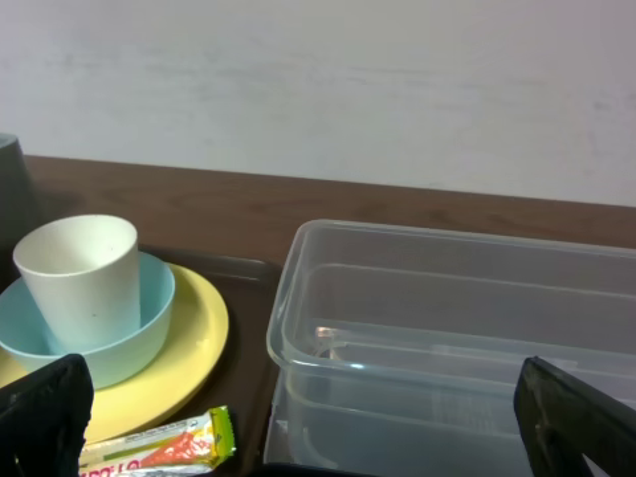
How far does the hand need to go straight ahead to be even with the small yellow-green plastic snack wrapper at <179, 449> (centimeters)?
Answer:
9.6 centimeters
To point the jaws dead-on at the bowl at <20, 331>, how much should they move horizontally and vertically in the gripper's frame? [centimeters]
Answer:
left: 18.8 centimeters, then down: 10.6 centimeters
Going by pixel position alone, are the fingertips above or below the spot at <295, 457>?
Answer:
above
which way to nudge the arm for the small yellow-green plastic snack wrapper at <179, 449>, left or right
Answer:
left
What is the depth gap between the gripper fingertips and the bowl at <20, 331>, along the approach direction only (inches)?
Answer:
6.3 inches
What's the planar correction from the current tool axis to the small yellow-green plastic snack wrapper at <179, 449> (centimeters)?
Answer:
left: 6.7 centimeters, then down: 13.7 centimeters
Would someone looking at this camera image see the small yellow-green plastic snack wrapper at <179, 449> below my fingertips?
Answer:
yes
